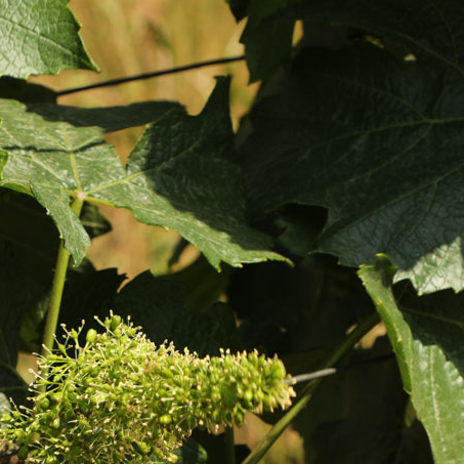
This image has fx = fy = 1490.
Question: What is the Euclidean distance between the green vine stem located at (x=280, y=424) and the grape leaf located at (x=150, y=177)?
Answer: 0.107 meters

